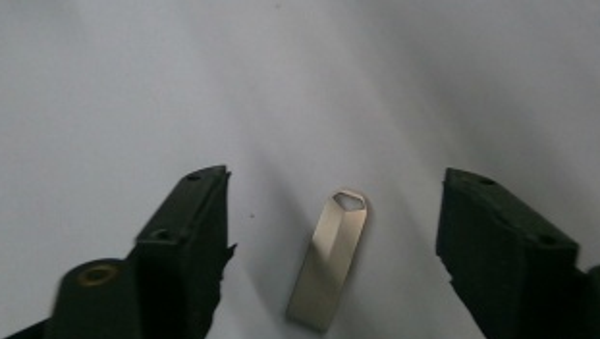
- Camera distance of the point at (x=396, y=324)? Give it in m. Roughly is fine.
= 0.11
- Give an estimate of the distance between the point at (x=35, y=37) and the point at (x=396, y=324). Give it in m. Roughly is fine.
= 0.16
- I want to know how far the point at (x=35, y=37) is from the camera. Give it in m. Roughly is fine.
= 0.15
- Would you say the point at (x=180, y=10) lies more than 0.2m from where the camera is?
= no
- Distance from camera to the point at (x=182, y=199): does it exceed 0.1m?
= no
- From the point at (x=180, y=10), how far is the point at (x=182, y=199)? Give it in m. Roughly is fine.
= 0.09
